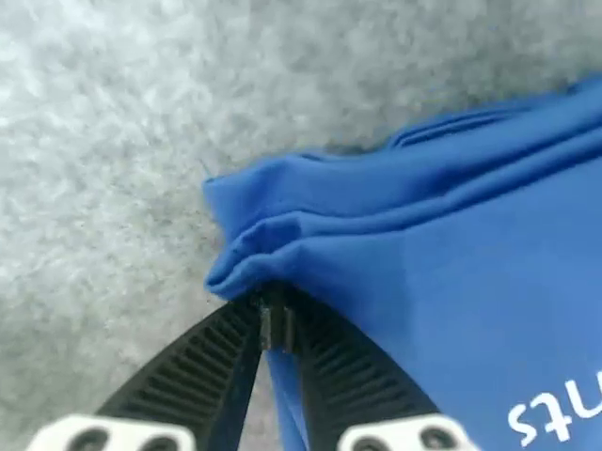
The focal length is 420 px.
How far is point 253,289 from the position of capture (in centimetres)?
12.1

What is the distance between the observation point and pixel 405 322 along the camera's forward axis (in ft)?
0.40

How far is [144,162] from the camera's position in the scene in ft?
0.36

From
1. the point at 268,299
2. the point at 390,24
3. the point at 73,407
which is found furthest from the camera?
the point at 73,407

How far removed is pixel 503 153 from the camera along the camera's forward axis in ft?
0.32

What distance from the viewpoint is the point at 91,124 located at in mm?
105

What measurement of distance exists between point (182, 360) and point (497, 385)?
0.10 metres

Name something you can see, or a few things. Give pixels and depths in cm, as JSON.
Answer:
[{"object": "blue shirt", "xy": [452, 245], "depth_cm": 11.0}]

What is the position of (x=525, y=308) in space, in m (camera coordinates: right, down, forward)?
(0.060, 0.023, 0.118)

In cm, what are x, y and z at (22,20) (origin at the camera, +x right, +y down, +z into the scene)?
(-6.5, -4.7, 9.5)

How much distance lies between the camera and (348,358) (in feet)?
0.32

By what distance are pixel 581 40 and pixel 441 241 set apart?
5.5 cm

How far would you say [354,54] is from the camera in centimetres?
9.8

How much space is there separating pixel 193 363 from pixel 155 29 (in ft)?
0.25

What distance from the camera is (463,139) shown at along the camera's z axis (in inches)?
3.90

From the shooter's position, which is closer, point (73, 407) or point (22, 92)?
point (22, 92)

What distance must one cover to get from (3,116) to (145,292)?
0.194 feet

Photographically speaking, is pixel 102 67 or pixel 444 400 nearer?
pixel 102 67
